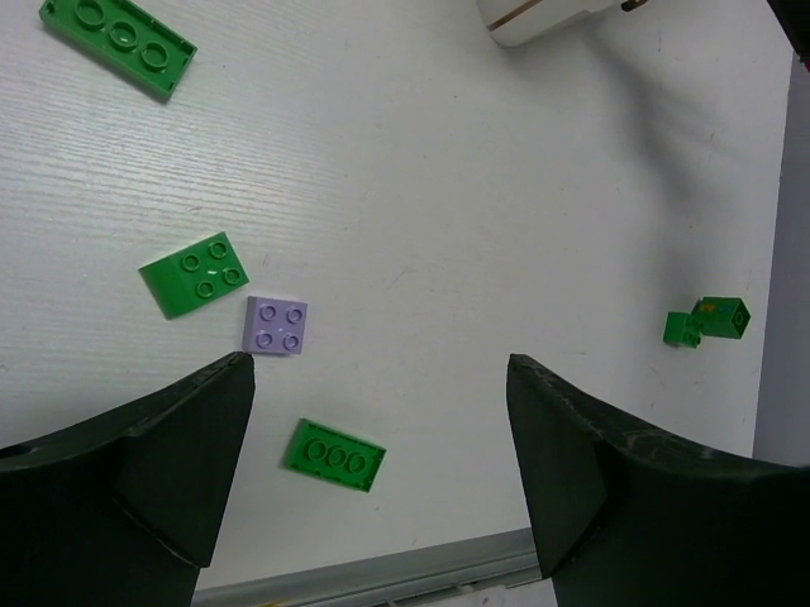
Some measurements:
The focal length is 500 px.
Which way — right or left — should the gripper move to back off from the square dark green brick near <198, 275>?
right

Is the light purple brick near <274, 321> left of the claw? Write 1 for yes and 0 for no.
1

